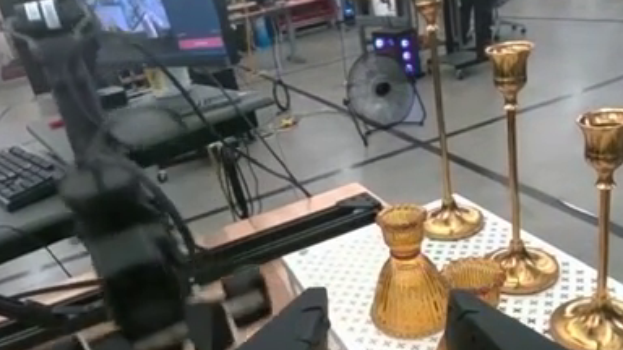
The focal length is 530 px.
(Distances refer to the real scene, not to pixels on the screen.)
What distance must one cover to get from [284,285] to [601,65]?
445.1 cm

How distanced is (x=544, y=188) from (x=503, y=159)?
48.7 cm

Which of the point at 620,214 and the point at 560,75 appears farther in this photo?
the point at 560,75

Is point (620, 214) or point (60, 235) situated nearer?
point (60, 235)

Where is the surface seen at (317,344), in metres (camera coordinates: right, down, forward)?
(0.001, 0.028, 0.084)

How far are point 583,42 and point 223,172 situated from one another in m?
4.648

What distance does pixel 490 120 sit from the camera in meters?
3.731

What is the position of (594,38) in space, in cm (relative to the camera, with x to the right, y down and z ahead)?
(275.7, -132.9, 508.5)

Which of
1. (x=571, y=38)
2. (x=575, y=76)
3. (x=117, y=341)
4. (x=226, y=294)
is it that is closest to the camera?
(x=117, y=341)

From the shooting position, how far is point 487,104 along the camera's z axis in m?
4.040

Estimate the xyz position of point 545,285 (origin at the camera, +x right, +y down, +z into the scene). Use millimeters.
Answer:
(191, 91, 413)

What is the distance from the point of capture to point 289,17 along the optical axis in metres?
5.551

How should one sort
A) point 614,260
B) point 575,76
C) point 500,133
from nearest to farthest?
point 614,260 < point 500,133 < point 575,76

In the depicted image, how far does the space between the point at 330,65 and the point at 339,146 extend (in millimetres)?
2171

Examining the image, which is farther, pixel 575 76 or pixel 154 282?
pixel 575 76

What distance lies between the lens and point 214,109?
1.192m

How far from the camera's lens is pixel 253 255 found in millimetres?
818

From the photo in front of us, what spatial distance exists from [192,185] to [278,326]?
3612 mm

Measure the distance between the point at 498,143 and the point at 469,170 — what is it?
43.9 cm

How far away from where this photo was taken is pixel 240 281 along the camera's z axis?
1.340 feet

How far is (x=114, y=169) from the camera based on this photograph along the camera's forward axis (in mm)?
415

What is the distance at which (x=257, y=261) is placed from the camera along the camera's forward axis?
0.816 meters

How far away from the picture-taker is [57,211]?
103.0 cm
